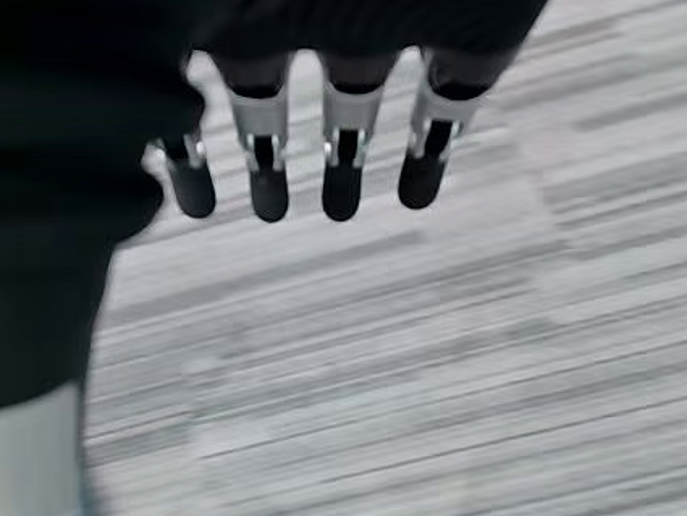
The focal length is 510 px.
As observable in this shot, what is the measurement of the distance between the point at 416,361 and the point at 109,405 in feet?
1.300

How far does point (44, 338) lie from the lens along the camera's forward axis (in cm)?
5.8

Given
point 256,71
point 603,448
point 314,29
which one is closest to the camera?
point 314,29

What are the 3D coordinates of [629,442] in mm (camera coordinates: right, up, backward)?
(308, -200, -558)

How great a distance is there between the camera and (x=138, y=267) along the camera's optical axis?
2.396 ft

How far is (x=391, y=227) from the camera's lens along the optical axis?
703 millimetres

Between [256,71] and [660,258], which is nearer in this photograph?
[256,71]

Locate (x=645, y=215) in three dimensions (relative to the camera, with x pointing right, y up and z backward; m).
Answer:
(0.373, 0.050, -0.667)

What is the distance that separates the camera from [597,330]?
0.612 meters

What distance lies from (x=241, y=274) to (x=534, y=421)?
0.409 m

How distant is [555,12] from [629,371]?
56.9 centimetres

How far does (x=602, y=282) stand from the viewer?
25.05 inches

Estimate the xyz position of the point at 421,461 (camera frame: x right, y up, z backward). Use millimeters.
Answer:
(87, -229, -564)

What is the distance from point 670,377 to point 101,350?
0.697 m

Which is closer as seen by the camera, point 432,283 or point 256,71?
point 256,71

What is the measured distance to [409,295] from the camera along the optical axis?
2.137 ft

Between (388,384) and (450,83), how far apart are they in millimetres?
524

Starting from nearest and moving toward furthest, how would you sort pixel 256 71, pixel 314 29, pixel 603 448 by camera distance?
pixel 314 29 → pixel 256 71 → pixel 603 448

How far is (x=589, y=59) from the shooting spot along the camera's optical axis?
79.2cm

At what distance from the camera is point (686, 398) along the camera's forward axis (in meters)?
0.571

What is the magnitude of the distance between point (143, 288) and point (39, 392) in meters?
0.698

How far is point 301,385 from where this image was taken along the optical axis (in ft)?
2.009
